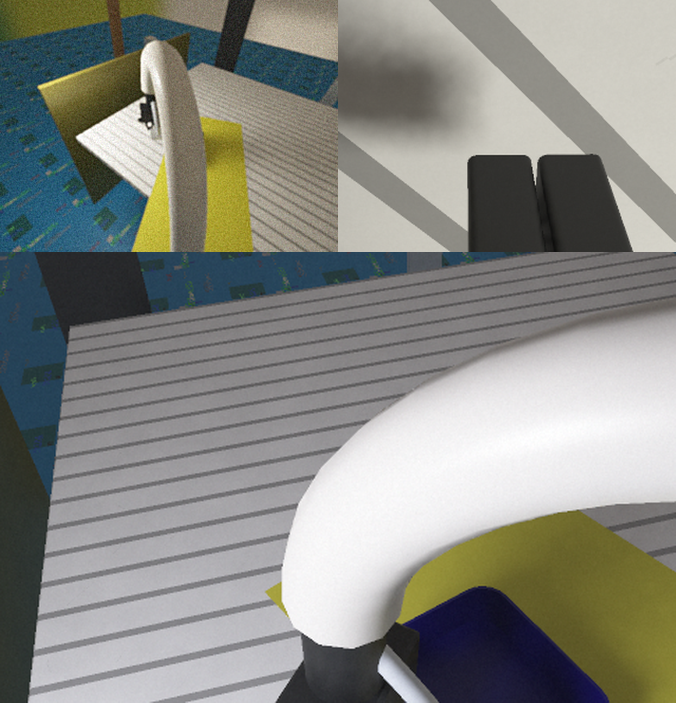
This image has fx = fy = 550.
Point column 525, row 13 sits 94 mm from the camera.
Seen from the camera, point column 438, row 187 lies at a depth of 118 mm.
From the look of it, point column 548, row 68 is 101 mm from the camera.
Measured in 3D, the distance from point column 548, row 68 to point column 525, row 13 is 12 mm.
A straight line from point column 416, row 147 to point column 377, row 29 would be 27 mm long.
